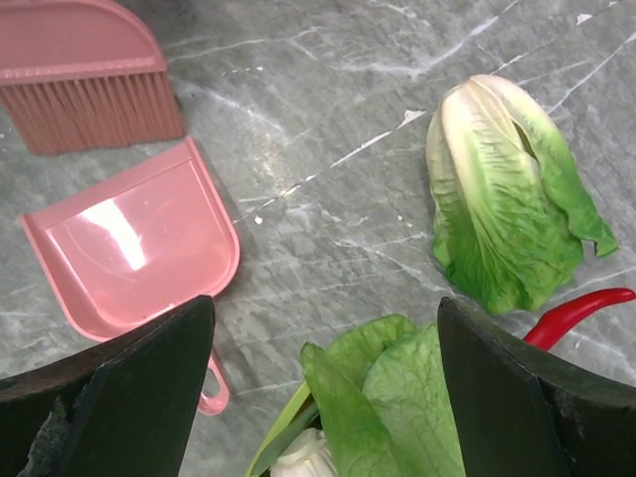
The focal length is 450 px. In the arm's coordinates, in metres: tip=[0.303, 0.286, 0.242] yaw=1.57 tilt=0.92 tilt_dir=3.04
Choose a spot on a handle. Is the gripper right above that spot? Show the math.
Handle: at (214, 405)
Spot straight below the gripper: (300, 286)
Offset right in the image ≈ -0.064 m
Offset up in the image ≈ -0.086 m
Image right, in the arm's axes = (cos(yaw), sin(yaw)) = (cos(1.57), sin(1.57)) = (0.001, 1.000)
Image up, in the arm's axes = (-sin(yaw), cos(yaw)) = (-1.000, 0.001)
Move = offset right · image right + offset up · image up = -0.064 · (0.001, 1.000) + (-0.086) · (-1.000, 0.001) = (0.086, -0.064) m
New position = tip + move = (0.303, 0.286) + (0.086, -0.064) = (0.389, 0.222) m
Distance to move = √(0.086² + (-0.064)²) = 0.107 m
Lined up (within 0.02 m)? 0.107 ≥ 0.02, so no
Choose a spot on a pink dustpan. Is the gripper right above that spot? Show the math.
Pink dustpan: at (144, 241)
Spot straight below the gripper: (300, 286)
Offset right in the image ≈ -0.126 m
Offset up in the image ≈ 0.036 m
Image right, in the arm's axes = (cos(yaw), sin(yaw)) = (cos(1.57), sin(1.57)) = (0.001, 1.000)
Image up, in the arm's axes = (-sin(yaw), cos(yaw)) = (-1.000, 0.001)
Move = offset right · image right + offset up · image up = -0.126 · (0.001, 1.000) + 0.036 · (-1.000, 0.001) = (-0.036, -0.126) m
New position = tip + move = (0.303, 0.286) + (-0.036, -0.126) = (0.267, 0.160) m
Distance to move = √((-0.036)² + (-0.126)²) = 0.131 m
Lined up (within 0.02 m)? 0.131 ≥ 0.02, so no
